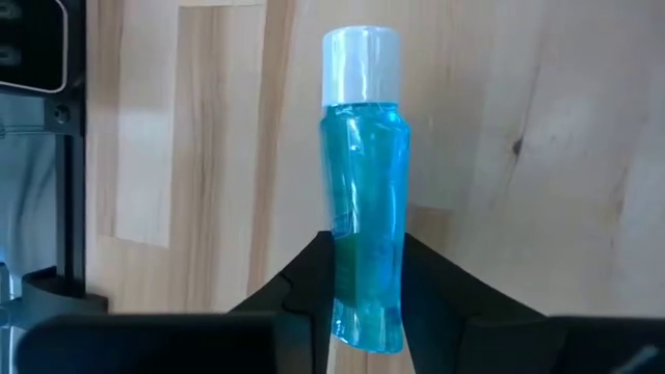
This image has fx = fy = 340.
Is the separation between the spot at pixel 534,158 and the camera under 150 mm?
Yes
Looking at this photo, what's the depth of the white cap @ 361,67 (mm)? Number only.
90
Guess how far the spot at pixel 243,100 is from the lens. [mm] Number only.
140
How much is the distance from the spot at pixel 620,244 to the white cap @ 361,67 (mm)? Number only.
99
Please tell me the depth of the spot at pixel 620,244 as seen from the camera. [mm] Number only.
106
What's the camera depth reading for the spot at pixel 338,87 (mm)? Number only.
92
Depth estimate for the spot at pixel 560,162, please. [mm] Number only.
109
